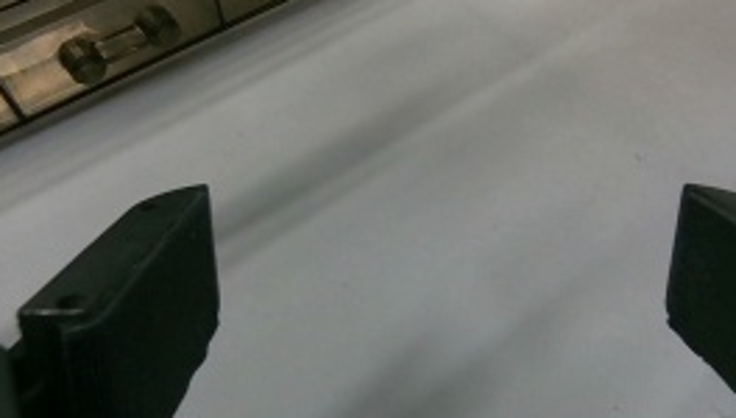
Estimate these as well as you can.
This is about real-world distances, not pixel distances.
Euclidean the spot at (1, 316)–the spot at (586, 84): 7.3 in.
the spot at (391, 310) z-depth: 6.1 in.
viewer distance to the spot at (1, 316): 6.3 in.
